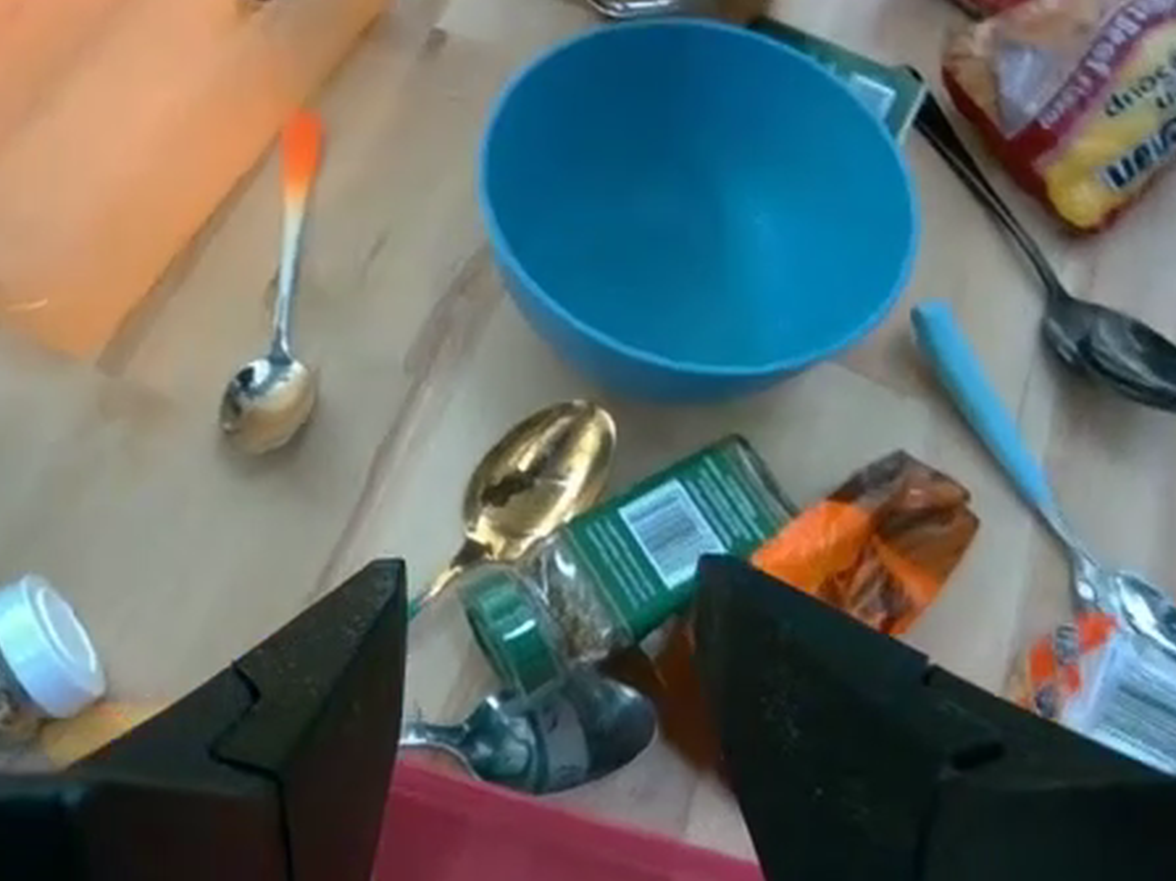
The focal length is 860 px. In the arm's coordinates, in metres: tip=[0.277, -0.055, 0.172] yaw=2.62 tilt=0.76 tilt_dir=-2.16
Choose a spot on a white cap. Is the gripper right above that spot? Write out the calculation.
White cap: at (38, 632)
Where the gripper would land: (478, 722)
Error right in the image ~ -0.131 m
Error up in the image ~ 0.022 m
Image right, in the arm's axes = (cos(yaw), sin(yaw)) = (cos(2.62), sin(2.62)) = (-0.867, 0.498)
Image up, in the arm's axes = (-sin(yaw), cos(yaw)) = (-0.498, -0.867)
Move = error right * image right + error up * image up = -0.131 * (-0.867, 0.498) + 0.022 * (-0.498, -0.867) = (0.103, -0.084) m
Target = tip + move = (0.277, -0.055) + (0.103, -0.084) = (0.380, -0.139) m
Distance to move = sqrt(0.103**2 + (-0.084)**2) = 0.133 m
Lined up (within 0.02 m)? 0.133 >= 0.02, so no
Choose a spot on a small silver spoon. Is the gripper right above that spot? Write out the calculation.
Small silver spoon: at (540, 748)
Where the gripper would land: (478, 722)
Error right in the image ~ 0.018 m
Error up in the image ~ -0.008 m
Image right, in the arm's axes = (cos(yaw), sin(yaw)) = (cos(2.62), sin(2.62)) = (-0.867, 0.498)
Image up, in the arm's axes = (-sin(yaw), cos(yaw)) = (-0.498, -0.867)
Move = error right * image right + error up * image up = 0.018 * (-0.867, 0.498) + (-0.008) * (-0.498, -0.867) = (-0.012, 0.016) m
Target = tip + move = (0.277, -0.055) + (-0.012, 0.016) = (0.265, -0.039) m
Distance to move = sqrt((-0.012)**2 + 0.016**2) = 0.02000 m
Lined up (within 0.02 m)? 0.02000 >= 0.02, so no
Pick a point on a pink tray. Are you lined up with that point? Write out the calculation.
Pink tray: at (482, 845)
Where the gripper would land: (478, 722)
Error right in the image ~ 0.001 m
Error up in the image ~ -0.036 m
Image right, in the arm's axes = (cos(yaw), sin(yaw)) = (cos(2.62), sin(2.62)) = (-0.867, 0.498)
Image up, in the arm's axes = (-sin(yaw), cos(yaw)) = (-0.498, -0.867)
Move = error right * image right + error up * image up = 0.001 * (-0.867, 0.498) + (-0.036) * (-0.498, -0.867) = (0.017, 0.032) m
Target = tip + move = (0.277, -0.055) + (0.017, 0.032) = (0.294, -0.023) m
Distance to move = sqrt(0.017**2 + 0.032**2) = 0.036 m
Lined up (within 0.02 m)? 0.036 >= 0.02, so no
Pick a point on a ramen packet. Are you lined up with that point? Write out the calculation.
Ramen packet: at (1095, 77)
Where the gripper would land: (478, 722)
Error right in the image ~ 0.254 m
Error up in the image ~ 0.249 m
Image right, in the arm's axes = (cos(yaw), sin(yaw)) = (cos(2.62), sin(2.62)) = (-0.867, 0.498)
Image up, in the arm's axes = (-sin(yaw), cos(yaw)) = (-0.498, -0.867)
Move = error right * image right + error up * image up = 0.254 * (-0.867, 0.498) + 0.249 * (-0.498, -0.867) = (-0.344, -0.089) m
Target = tip + move = (0.277, -0.055) + (-0.344, -0.089) = (-0.067, -0.144) m
Distance to move = sqrt((-0.344)**2 + (-0.089)**2) = 0.355 m
Lined up (within 0.02 m)? 0.355 >= 0.02, so no
